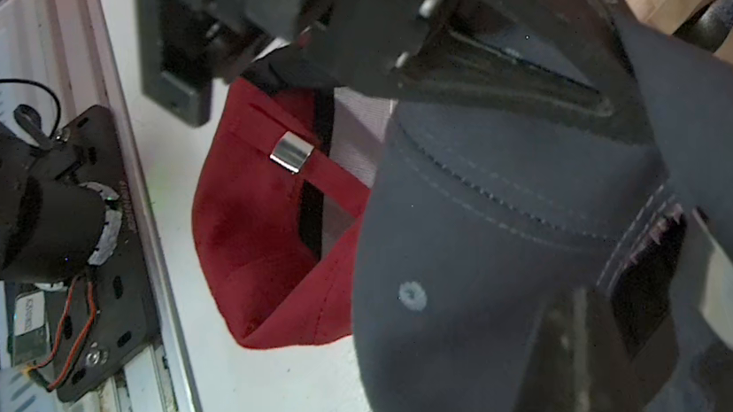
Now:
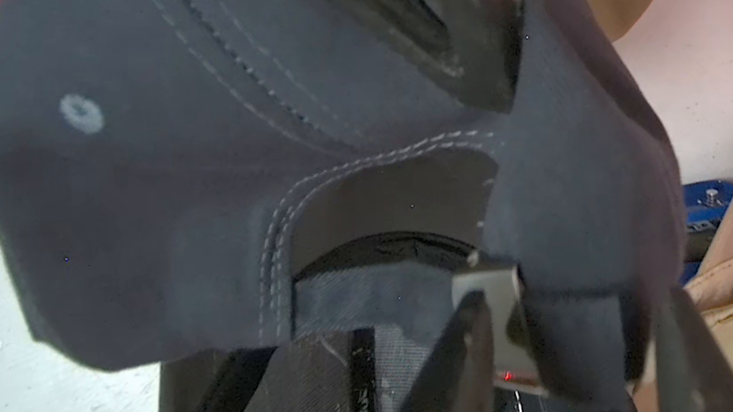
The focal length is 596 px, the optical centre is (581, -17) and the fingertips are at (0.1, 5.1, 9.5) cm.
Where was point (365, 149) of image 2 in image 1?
[603, 236]
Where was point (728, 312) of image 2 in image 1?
out of view
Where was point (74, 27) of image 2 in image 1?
[389, 228]
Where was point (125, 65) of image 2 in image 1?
[423, 236]
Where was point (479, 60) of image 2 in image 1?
[615, 85]
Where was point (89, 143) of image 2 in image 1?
[426, 323]
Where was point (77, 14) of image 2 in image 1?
[389, 218]
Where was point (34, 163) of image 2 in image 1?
[402, 367]
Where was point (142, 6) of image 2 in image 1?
[418, 185]
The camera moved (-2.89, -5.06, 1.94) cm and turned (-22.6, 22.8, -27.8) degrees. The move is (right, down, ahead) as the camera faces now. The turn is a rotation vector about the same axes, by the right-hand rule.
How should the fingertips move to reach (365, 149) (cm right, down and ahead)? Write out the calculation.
In image 1: (603, 236)
Lens distortion: small
Without the rotation = (603, 236) rotated by (22.6, -22.8, 27.8) degrees = (301, -73)
Shift in y = -73 - 149 = -222 px
Pixels from centre = -73 - (-17) = -56 px
Depth = (focal length * move down - pixels from centre * move ahead) / shift = (596 * (-5.06) - (-56) * 1.94) / (-222) = (-3015.76 - (-108.64)) / (-222) = -2907.12 / (-222) = 13.1 cm
Right of the camera: about -4.8 cm
Down from the camera: about 3.4 cm
Offset = (right, down, depth) - fingertips = (-4.8, 3.4, 13.1) - (0.1, 5.1, 9.5) = (-4.9, -1.7, 3.6) cm
Is that point where the fingertips would close? no
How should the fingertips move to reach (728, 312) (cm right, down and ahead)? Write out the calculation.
In image 1: out of view, so can't triangulate
Depth by eye: about 31.0 cm
Right of the camera: about 7.7 cm
Down from the camera: about 16.0 cm
Offset = (right, down, depth) - fingertips = (7.7, 16.0, 31.0) - (0.1, 5.1, 9.5) = (7.6, 10.9, 21.5) cm
Is that point where the fingertips would close? no
